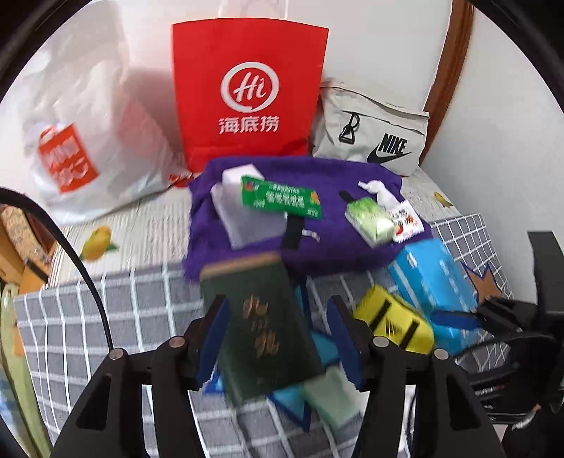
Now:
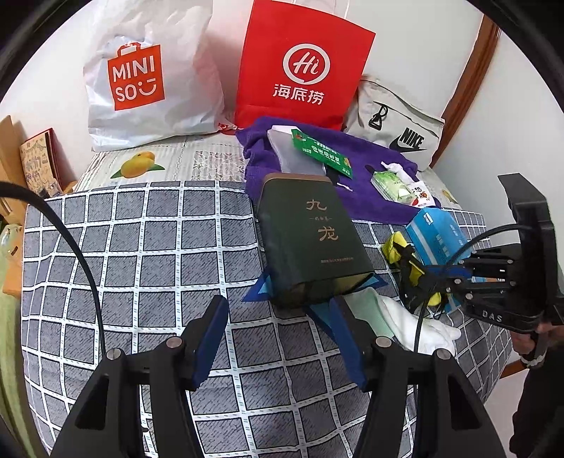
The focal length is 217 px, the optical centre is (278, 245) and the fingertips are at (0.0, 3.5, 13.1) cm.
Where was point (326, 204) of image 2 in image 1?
[267, 299]
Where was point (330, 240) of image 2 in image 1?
[269, 354]
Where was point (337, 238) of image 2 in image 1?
[277, 349]
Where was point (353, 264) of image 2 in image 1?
[297, 374]
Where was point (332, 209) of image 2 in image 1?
[275, 305]
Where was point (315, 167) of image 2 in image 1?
[274, 219]
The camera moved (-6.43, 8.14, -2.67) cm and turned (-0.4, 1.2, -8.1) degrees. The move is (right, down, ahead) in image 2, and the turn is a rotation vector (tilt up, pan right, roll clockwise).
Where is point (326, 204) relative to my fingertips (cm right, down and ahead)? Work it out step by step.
Same point in image 1: (267, 299)
Lens distortion: small
With the camera's turn undone = (267, 299) rotated by (0.4, -1.2, 8.1) degrees = (255, 295)
Parallax in y = 295 - 204 = 91 px
Pixels from centre = 295 - 245 = 50 px
Depth = (focal length * move down - pixels from centre * move ahead) / parallax = (217 * 8.14 - 50 * (-2.67)) / 91 = (1766.38 - (-133.5)) / 91 = 1899.88 / 91 = 20.9 cm
Right of the camera: about 4.8 cm
Down from the camera: about -4.0 cm
From the fingertips = (right, down, depth) - fingertips = (4.8, -4.0, 20.9) - (0.0, 3.5, 13.1) = (4.8, -7.5, 7.8) cm
Between the fingers? no
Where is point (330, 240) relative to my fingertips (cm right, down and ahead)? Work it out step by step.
Same point in image 1: (269, 354)
Lens distortion: too large to triangulate
Estimated depth: about 17.6 cm
Right of the camera: about 4.4 cm
Down from the camera: about -0.4 cm
From the fingertips = (right, down, depth) - fingertips = (4.4, -0.4, 17.6) - (0.0, 3.5, 13.1) = (4.4, -3.9, 4.5) cm
Between the fingers? no
